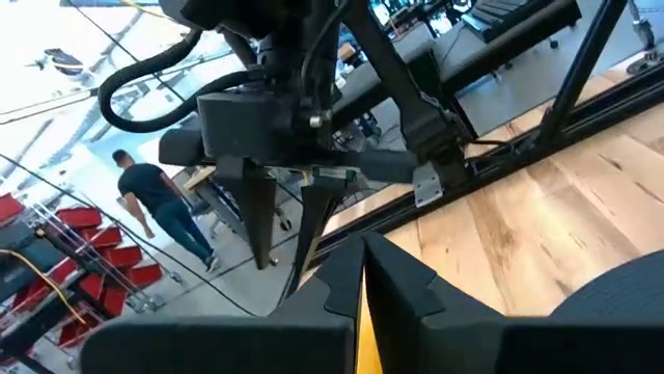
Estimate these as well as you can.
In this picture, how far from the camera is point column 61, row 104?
3.816 m.
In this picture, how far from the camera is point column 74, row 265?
2.449 m.
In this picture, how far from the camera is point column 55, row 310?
2.204 m.
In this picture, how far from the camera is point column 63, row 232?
3.444 m.
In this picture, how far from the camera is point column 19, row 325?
2.063 m.
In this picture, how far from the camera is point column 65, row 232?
3.466 m.
